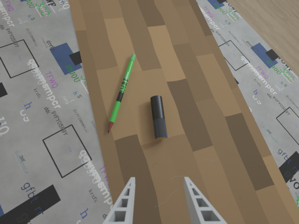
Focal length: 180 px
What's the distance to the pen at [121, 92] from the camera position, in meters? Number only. 0.273
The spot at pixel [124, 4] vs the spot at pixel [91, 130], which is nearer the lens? spot at pixel [91, 130]
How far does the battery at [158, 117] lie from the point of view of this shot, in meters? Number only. 0.258
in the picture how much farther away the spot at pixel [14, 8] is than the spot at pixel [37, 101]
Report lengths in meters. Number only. 0.047
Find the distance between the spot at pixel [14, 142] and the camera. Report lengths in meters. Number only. 0.235
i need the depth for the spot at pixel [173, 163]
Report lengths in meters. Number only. 0.257
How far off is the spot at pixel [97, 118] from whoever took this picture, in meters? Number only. 0.262
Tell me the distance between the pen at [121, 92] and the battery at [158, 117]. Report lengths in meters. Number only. 0.071
